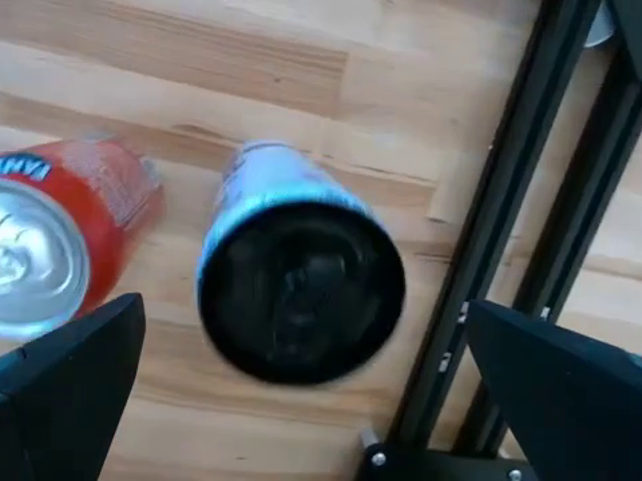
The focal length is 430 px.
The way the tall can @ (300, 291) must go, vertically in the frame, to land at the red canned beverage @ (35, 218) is up.
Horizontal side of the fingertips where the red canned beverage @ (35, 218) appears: left
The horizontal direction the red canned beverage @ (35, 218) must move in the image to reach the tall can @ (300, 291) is right.
